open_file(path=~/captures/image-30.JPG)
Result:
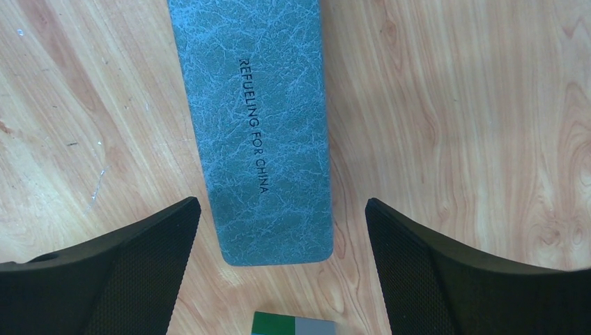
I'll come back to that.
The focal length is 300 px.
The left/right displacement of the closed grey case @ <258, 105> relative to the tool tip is 1.1 cm to the left.
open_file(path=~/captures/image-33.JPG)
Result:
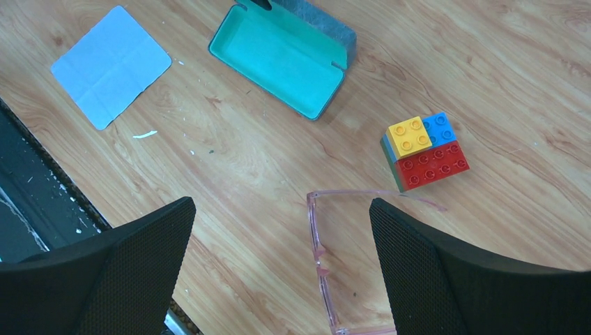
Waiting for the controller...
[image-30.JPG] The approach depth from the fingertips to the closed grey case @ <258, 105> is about 3.2 cm.
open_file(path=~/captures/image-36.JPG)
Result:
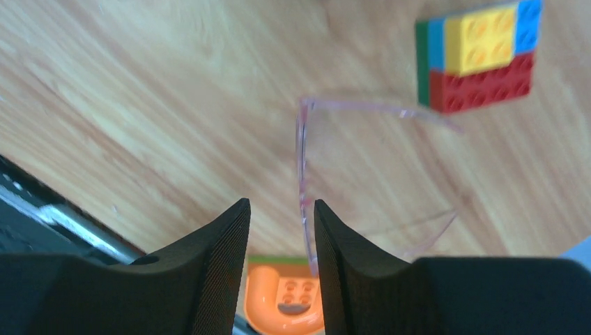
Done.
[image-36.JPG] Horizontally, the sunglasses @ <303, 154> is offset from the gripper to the right.
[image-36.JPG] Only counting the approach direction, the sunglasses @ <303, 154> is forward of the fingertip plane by 8.9 cm.
